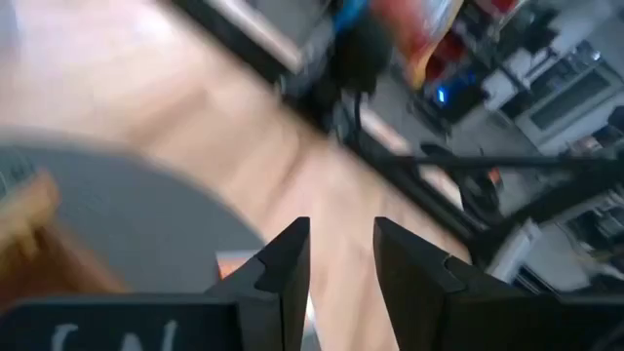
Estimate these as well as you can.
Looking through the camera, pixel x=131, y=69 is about 0.332 m away.
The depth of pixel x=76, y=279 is 0.167 m.
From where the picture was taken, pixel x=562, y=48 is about 3.467 m away.
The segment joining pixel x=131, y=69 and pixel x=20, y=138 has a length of 0.138 m.
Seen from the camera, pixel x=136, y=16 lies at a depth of 0.393 m.
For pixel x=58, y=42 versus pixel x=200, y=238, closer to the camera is pixel x=200, y=238.
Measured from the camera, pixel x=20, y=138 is 0.227 m away.
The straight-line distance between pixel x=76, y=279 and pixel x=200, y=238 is 0.097 m.
